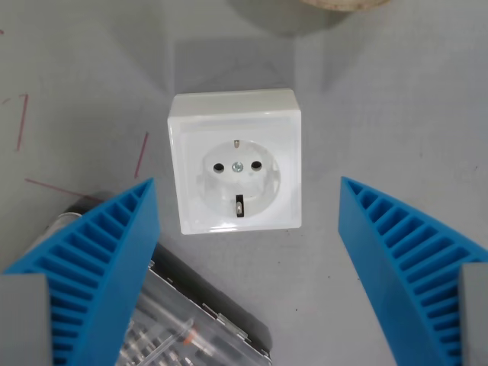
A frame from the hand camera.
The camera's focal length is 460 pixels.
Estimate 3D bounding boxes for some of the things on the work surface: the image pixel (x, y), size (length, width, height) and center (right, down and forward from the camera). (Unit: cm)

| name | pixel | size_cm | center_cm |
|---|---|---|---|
| white power socket | [236, 155] | [6.0, 5.9, 4.8] | [-0.3, -1.4, 23.6] |

